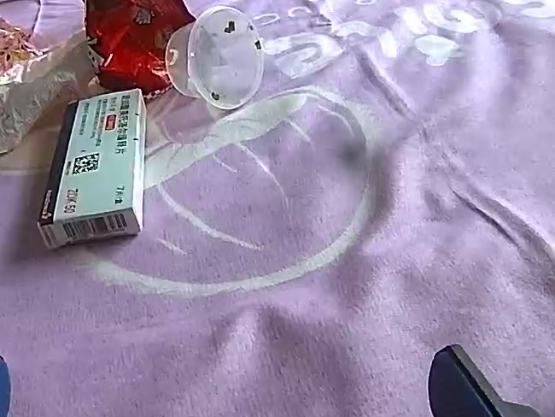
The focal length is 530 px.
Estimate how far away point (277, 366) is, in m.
0.159
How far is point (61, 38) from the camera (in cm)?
41.2
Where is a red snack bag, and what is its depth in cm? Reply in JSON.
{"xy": [135, 8], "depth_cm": 28.5}
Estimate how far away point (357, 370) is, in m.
0.153
